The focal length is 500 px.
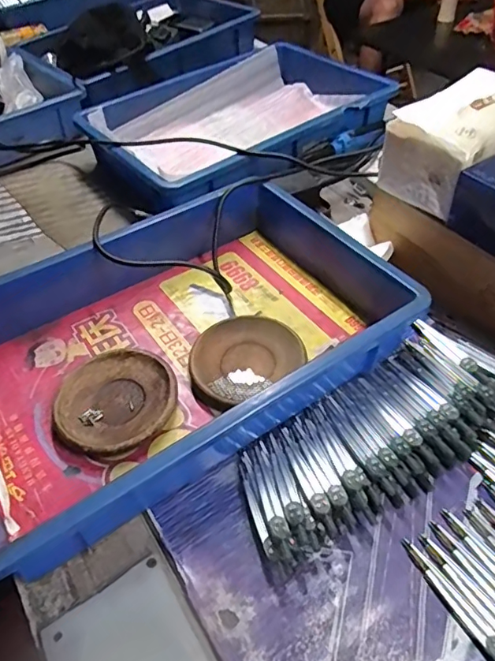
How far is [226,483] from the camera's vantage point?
1.439 feet

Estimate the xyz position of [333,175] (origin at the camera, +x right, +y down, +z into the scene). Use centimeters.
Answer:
(11.7, -21.2, 69.0)

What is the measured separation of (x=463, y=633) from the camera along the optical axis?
1.173 feet

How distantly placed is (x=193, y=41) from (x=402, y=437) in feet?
2.820

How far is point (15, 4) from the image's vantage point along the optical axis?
1185 mm

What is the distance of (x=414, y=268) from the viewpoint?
56.8 cm

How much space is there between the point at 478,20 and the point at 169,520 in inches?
61.61

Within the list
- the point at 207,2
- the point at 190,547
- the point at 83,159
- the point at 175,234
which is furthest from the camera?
the point at 207,2

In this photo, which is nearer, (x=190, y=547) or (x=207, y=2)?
(x=190, y=547)

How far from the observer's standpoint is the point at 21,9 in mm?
1192

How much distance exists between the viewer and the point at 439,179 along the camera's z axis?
487 millimetres

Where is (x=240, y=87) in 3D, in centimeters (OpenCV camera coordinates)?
(-1.3, -43.4, 90.0)

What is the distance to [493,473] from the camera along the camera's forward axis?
1.420ft

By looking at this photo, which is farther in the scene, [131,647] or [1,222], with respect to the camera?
[1,222]

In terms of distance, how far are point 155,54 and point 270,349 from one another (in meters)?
0.647

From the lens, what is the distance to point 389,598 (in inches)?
14.76

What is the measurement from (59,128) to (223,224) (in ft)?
1.248

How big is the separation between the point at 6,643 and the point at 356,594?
2.041 feet

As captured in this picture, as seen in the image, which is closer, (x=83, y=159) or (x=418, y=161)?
(x=418, y=161)

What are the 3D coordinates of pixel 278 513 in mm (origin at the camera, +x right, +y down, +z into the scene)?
(24, 144, 395)

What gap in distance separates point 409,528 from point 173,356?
0.908 ft

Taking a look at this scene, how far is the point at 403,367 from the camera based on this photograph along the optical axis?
503 mm

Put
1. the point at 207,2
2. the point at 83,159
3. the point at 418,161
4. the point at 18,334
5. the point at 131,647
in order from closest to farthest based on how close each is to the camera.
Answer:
the point at 131,647 → the point at 418,161 → the point at 18,334 → the point at 83,159 → the point at 207,2
